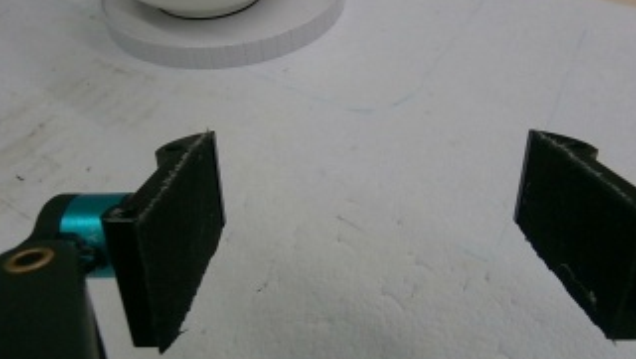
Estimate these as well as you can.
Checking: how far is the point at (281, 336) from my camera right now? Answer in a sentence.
The distance from the camera to the point at (281, 336) is 15.6 cm.
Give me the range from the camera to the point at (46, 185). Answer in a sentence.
The distance between the lens and the point at (46, 185) is 20.8 cm.
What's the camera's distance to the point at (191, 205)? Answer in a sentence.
The depth of the point at (191, 205) is 9.4 cm.
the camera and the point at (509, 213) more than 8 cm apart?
yes
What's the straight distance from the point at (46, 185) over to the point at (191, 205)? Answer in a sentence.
The Euclidean distance from the point at (46, 185) to the point at (191, 205) measures 15.2 cm.
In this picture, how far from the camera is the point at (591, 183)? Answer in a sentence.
Along the camera's viewing axis, the point at (591, 183) is 7.7 cm out.
